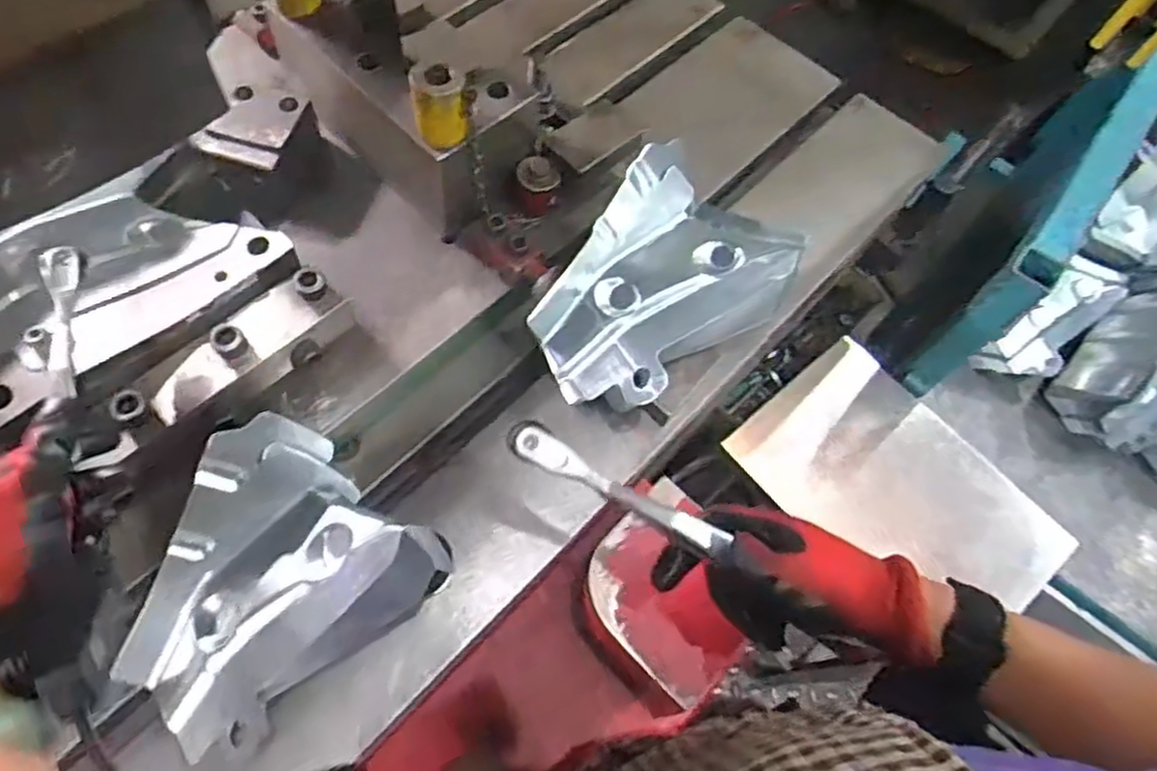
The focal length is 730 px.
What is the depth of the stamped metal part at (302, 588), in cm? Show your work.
Endpoints: (426, 527), (191, 765)
Physical span ≈ 22.5 cm
Apparent span = sqrt((426 - 191)^2 + (765 - 527)^2) = 334 px
Depth = focal length * physical span / apparent span = 730 * 22.5 / 334 = 49.2 cm
